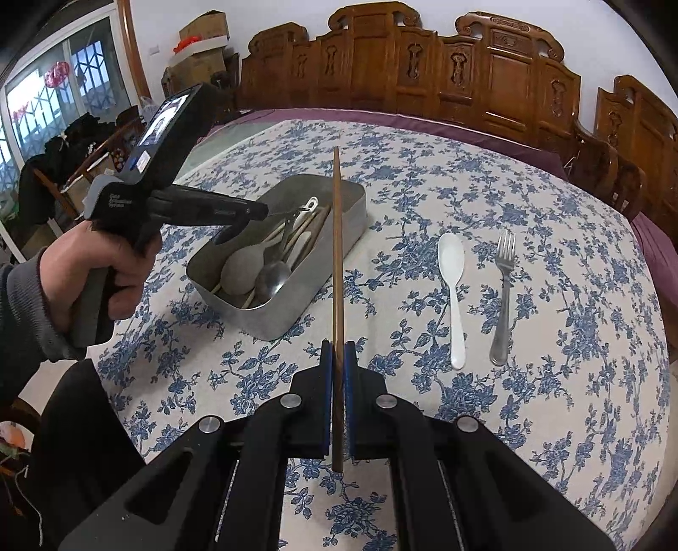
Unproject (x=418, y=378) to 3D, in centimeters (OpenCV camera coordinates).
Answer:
(6.8, 7.7, 20.3)

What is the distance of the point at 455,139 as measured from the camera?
2.643ft

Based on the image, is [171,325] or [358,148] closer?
[171,325]

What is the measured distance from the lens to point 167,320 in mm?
263

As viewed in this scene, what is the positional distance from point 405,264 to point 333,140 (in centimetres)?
42.5

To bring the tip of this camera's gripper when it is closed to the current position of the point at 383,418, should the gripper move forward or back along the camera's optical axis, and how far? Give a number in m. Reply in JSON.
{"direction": "back", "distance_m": 0.056}

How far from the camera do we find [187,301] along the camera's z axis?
0.925 feet

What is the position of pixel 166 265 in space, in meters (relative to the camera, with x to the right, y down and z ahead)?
(-0.257, -0.032, 0.331)

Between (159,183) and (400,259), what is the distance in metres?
0.247

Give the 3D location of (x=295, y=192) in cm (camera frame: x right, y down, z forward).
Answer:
(-6.0, -13.2, 35.0)

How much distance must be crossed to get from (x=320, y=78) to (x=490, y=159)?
1.240m

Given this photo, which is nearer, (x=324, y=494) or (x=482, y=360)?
(x=324, y=494)

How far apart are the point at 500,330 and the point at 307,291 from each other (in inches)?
7.67

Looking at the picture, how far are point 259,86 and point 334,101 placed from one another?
2.195 feet

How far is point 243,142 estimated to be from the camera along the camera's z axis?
642 millimetres

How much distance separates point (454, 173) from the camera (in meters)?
0.413

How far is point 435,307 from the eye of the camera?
0.801 feet

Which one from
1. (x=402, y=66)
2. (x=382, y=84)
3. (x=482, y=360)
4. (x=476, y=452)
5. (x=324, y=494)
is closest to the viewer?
(x=476, y=452)

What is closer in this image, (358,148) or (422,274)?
(422,274)

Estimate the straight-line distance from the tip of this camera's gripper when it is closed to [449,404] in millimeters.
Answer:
122

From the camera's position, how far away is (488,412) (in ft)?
0.567

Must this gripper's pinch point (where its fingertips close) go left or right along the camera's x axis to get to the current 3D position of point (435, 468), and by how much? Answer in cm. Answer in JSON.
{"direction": "right", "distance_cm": 2.3}

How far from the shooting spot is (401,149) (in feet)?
1.609

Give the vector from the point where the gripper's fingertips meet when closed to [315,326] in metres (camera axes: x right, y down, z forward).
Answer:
(-0.021, 0.002, 0.116)

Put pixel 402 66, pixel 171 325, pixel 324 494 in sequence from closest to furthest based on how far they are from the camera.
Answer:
pixel 324 494, pixel 171 325, pixel 402 66

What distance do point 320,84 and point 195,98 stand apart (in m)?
1.487

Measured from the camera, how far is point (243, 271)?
0.273m
